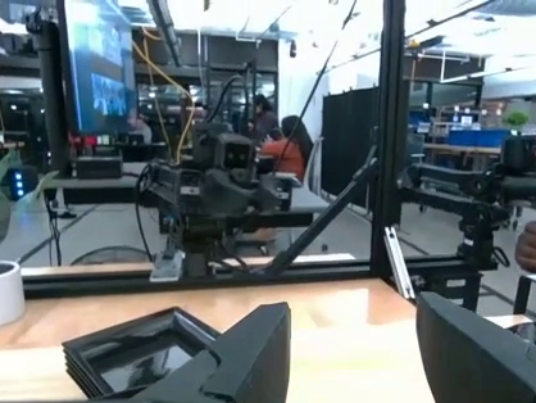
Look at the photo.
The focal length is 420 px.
To be level with the square black plate at (123, 357), the gripper must still advance 7.9cm.
Lining my fingers up with the square black plate at (123, 357) takes a sideways move of 10.5cm left.
The gripper's vertical error to the square black plate at (123, 357), expressed in its own frame, is 7.4cm down.
